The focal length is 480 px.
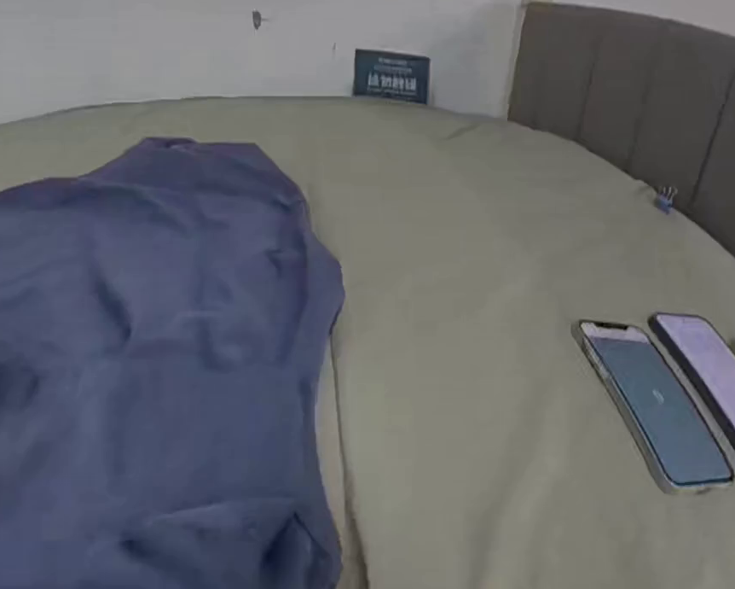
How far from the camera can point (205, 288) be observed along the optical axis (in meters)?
0.285

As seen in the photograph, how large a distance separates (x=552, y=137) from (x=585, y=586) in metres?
0.824

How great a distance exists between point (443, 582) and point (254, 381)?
0.126m

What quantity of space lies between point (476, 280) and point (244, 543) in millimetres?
276

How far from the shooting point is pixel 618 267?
0.435 metres

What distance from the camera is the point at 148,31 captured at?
36.82 inches

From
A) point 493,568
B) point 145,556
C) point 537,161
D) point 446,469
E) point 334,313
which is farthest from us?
point 537,161

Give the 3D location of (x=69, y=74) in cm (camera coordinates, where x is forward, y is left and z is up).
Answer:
(92.4, 62.6, 55.5)

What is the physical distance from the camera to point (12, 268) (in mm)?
290

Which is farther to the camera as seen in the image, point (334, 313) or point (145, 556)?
point (334, 313)

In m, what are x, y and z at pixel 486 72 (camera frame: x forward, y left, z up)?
(1.146, -0.311, 0.558)

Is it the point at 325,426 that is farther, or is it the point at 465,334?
the point at 465,334

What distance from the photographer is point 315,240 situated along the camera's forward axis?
35.4 centimetres

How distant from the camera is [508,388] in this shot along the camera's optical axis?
0.266 meters

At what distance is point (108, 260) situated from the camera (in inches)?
12.03

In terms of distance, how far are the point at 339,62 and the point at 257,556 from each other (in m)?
1.135

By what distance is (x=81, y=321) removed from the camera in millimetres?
251

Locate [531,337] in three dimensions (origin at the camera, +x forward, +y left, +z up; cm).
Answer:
(31.4, -10.8, -2.3)

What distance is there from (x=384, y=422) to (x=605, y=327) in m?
0.211

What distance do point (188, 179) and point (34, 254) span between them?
0.149 m

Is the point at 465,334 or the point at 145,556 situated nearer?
the point at 145,556

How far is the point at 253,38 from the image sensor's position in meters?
1.005

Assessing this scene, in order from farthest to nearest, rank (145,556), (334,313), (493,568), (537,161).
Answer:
1. (537,161)
2. (334,313)
3. (493,568)
4. (145,556)
